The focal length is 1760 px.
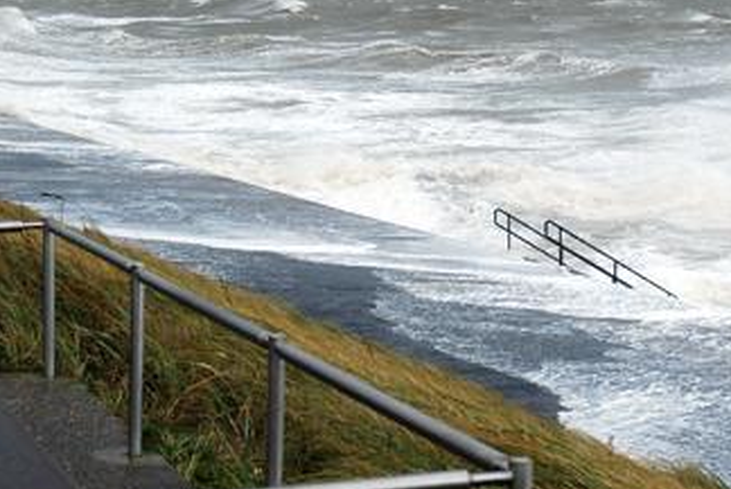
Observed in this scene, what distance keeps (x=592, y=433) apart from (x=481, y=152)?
23.0 m

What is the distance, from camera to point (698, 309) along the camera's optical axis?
18722 mm

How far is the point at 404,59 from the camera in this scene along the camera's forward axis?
6504 centimetres

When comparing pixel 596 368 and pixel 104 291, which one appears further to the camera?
pixel 596 368

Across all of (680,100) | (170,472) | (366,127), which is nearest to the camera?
(170,472)

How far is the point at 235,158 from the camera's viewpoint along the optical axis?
34370 millimetres

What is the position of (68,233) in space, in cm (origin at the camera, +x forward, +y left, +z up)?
(762, 125, 5)

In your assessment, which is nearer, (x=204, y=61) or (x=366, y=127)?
(x=366, y=127)

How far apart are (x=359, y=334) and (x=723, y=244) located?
11497mm

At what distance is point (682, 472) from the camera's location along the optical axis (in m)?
10.2

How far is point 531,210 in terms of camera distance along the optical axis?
28539 mm

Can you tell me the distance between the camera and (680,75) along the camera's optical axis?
185 feet

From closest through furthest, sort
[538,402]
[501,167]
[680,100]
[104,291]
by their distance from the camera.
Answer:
[104,291]
[538,402]
[501,167]
[680,100]

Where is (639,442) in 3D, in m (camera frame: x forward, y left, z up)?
(13.13, -2.05, -1.49)

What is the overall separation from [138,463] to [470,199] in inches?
906

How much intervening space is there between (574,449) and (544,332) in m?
9.42

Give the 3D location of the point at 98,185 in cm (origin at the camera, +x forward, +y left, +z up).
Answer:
(2628, 389, 87)

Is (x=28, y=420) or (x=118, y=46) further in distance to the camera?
(x=118, y=46)

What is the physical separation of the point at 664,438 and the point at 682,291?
9.18 meters

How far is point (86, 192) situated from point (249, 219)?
286 centimetres

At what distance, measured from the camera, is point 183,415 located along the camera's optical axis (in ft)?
26.4

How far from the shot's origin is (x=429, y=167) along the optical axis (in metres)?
33.0

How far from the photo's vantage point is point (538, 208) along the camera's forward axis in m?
28.8
